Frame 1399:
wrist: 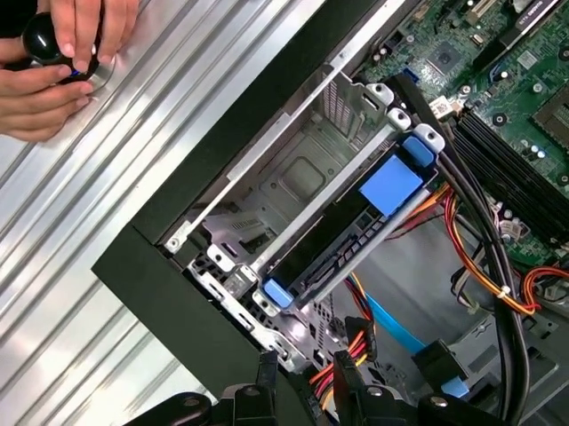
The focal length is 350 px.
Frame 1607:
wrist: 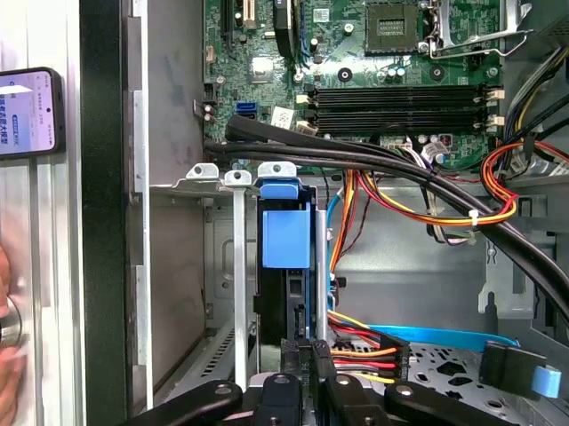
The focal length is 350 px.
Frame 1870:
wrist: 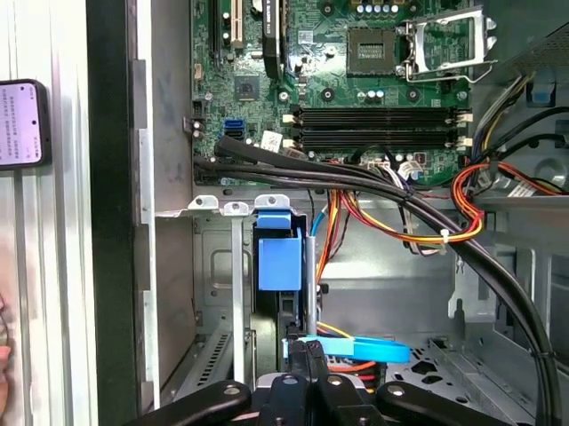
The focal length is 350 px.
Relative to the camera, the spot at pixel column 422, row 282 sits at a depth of 33.3 centimeters.
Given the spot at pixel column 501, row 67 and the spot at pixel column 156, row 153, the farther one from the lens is the spot at pixel column 501, row 67.
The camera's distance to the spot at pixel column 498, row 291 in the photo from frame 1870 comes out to 21.7 centimeters.
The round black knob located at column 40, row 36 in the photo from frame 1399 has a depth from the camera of 31.8 centimeters.
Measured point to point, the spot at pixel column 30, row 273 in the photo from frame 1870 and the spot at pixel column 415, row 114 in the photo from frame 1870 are 39.1 centimeters apart.
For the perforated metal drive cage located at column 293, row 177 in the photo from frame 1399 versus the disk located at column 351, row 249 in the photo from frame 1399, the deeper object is the perforated metal drive cage.
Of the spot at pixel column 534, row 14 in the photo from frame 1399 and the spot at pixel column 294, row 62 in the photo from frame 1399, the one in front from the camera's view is the spot at pixel column 294, row 62 in the photo from frame 1399.
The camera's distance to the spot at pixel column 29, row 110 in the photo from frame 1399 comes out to 33.6 centimeters.
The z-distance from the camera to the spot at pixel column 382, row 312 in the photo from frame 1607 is 31.0 centimeters.
